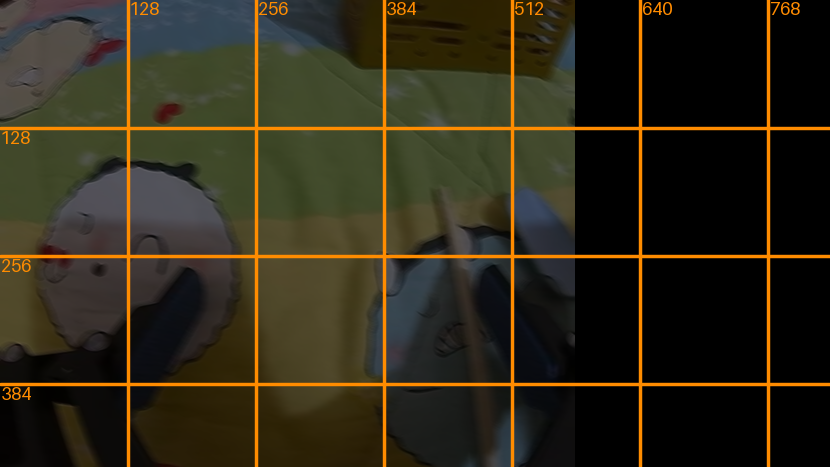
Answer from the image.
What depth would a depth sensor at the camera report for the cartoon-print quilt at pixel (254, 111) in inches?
6.4 inches.
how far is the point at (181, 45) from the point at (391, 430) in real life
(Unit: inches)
9.2 inches.
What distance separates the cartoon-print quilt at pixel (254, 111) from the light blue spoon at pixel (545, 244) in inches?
5.8 inches.
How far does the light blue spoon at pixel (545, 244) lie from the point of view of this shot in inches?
4.3 inches.
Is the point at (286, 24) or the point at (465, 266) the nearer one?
The point at (465, 266).
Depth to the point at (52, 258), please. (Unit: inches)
5.1 inches.
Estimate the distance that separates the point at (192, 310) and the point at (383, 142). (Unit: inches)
4.3 inches.
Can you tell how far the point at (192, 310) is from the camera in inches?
4.4 inches.
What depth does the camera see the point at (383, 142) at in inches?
5.9 inches.
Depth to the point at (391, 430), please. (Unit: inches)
3.8 inches.
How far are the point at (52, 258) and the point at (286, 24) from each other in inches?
7.7 inches.
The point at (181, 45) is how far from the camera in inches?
7.6 inches.
